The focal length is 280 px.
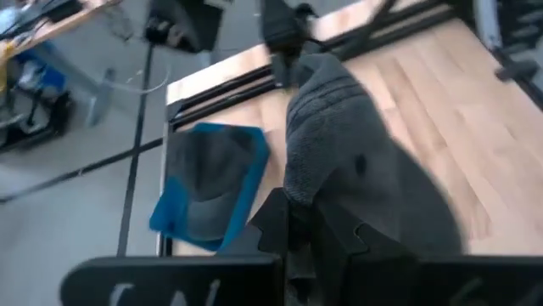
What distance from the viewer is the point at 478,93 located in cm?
50.4

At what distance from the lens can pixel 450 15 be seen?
0.592 m

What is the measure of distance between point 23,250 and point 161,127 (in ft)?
4.567

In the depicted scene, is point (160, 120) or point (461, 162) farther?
point (160, 120)

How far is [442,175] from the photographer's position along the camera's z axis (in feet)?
1.516

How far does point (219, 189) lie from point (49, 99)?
10.225 feet

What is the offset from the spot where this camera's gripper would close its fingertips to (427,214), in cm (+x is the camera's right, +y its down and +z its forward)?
(6.3, 0.9, 2.1)

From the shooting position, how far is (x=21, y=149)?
2.812 meters

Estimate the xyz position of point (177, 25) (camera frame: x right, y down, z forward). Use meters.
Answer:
(-0.091, -0.123, 0.258)

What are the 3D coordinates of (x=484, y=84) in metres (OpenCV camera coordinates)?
(0.394, -0.132, 0.507)

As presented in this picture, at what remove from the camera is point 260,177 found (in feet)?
1.857

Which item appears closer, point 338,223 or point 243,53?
point 338,223

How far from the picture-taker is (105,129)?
8.090 ft

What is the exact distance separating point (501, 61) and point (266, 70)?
492 mm

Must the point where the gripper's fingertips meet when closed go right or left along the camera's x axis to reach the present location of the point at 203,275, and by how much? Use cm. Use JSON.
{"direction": "left", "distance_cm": 1.9}

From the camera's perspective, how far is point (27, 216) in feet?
7.423

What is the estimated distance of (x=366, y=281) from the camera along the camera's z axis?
5.2 cm

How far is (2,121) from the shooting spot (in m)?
2.388

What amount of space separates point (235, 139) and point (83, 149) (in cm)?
249.4

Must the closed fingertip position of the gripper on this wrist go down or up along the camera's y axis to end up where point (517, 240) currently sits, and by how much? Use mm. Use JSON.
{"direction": "down", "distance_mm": 102}

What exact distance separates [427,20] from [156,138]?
199.5cm

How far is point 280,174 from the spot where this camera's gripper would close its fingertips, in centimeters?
46.8

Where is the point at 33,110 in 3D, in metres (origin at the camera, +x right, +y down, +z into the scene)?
(-2.218, -0.410, 2.508)

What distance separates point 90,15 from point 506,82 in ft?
6.867

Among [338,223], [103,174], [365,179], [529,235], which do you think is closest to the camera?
[338,223]

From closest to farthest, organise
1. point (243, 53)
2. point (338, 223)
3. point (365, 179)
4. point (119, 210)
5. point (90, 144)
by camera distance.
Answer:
point (338, 223) < point (365, 179) < point (243, 53) < point (119, 210) < point (90, 144)

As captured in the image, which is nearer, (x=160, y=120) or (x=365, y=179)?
(x=365, y=179)
